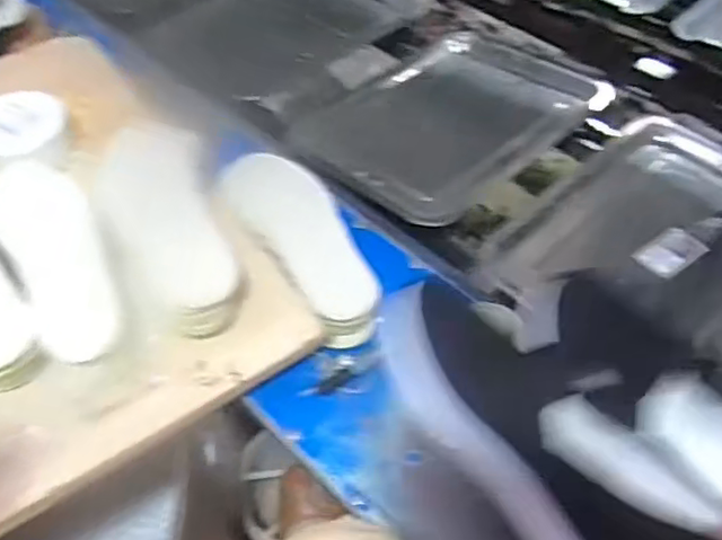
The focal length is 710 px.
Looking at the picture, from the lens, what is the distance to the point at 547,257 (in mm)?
751

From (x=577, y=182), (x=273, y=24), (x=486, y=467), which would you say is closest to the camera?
(x=486, y=467)

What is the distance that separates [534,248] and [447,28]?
1.459ft

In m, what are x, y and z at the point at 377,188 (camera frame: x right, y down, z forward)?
(0.019, -0.093, 0.811)

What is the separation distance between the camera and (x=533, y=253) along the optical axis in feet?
2.45

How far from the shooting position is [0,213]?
691 millimetres

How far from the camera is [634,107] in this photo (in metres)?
0.88

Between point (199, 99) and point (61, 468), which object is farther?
point (199, 99)

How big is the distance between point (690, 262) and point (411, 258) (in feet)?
0.98

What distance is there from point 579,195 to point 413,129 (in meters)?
0.23

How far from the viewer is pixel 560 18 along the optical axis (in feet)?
3.60

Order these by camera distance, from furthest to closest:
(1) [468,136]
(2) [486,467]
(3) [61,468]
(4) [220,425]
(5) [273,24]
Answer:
(4) [220,425]
(5) [273,24]
(1) [468,136]
(3) [61,468]
(2) [486,467]

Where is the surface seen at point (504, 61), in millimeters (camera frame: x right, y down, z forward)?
(199, -289, 979)

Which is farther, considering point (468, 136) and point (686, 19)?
point (686, 19)

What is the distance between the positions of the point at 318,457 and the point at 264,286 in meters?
0.17

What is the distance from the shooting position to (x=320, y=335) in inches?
27.13

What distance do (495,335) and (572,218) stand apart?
28.4cm

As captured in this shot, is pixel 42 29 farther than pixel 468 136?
Yes

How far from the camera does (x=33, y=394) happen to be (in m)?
0.62

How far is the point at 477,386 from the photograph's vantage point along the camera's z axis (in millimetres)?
587

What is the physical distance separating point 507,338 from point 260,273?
10.42 inches

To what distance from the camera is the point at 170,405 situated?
0.62 metres

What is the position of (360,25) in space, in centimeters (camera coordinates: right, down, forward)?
(-0.1, -34.9, 101.2)
